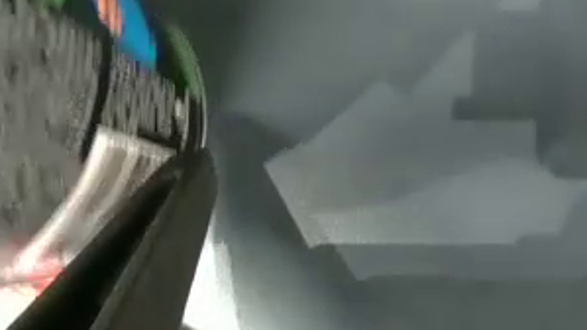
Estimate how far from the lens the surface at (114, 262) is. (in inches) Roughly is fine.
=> 4
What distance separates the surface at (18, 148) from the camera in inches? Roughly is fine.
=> 4
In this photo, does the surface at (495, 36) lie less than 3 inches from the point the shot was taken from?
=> No
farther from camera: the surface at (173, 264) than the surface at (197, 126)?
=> No
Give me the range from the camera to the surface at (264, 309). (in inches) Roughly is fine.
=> 6
